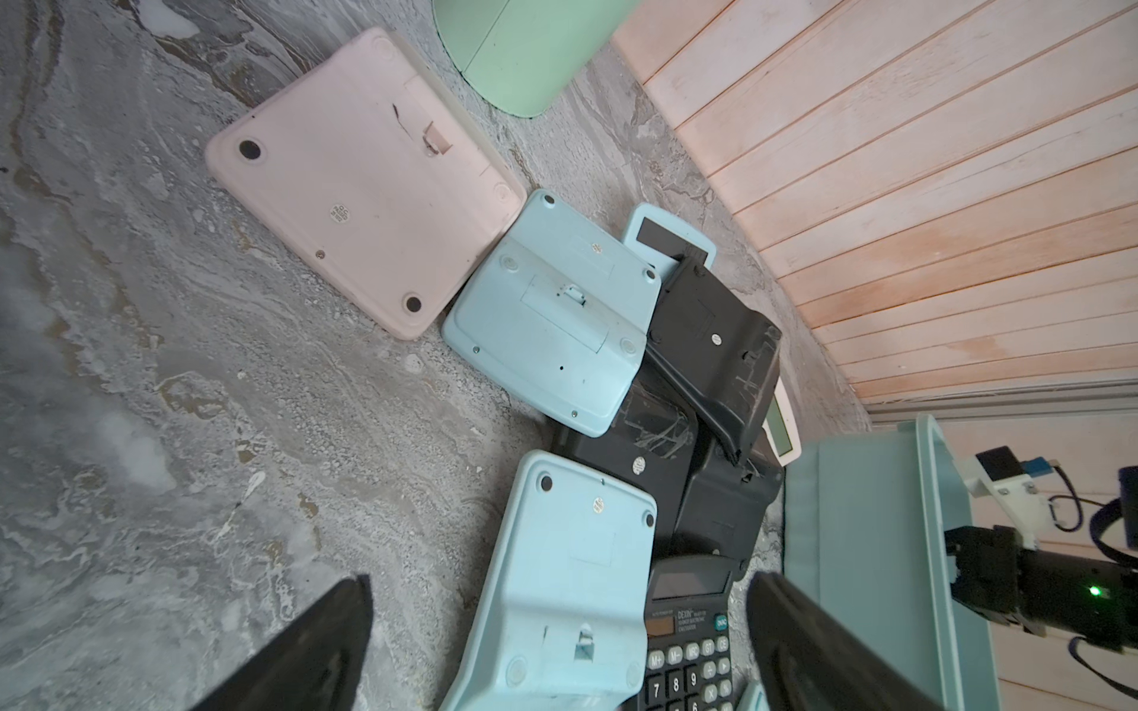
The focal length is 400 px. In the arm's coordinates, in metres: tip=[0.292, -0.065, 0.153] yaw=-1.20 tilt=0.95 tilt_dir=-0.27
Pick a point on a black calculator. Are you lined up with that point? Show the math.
Black calculator: at (689, 682)
Spot straight below the gripper: (381, 527)
Error right in the image ≈ 0.211 m
Error up in the image ≈ -0.113 m
Image right, in the arm's axes = (cos(yaw), sin(yaw)) = (cos(-1.20), sin(-1.20)) = (0.362, -0.932)
Image up, in the arm's axes = (-sin(yaw), cos(yaw)) = (0.932, 0.362)
Move = error right × image right + error up × image up = 0.211 × (0.362, -0.932) + (-0.113) × (0.932, 0.362) = (-0.029, -0.238) m
Target = tip + move = (0.292, -0.065) + (-0.029, -0.238) = (0.263, -0.303) m
Length of the move = √((-0.029)² + (-0.238)²) = 0.240 m
Lined up (within 0.02 m)? 0.240 ≥ 0.02, so no
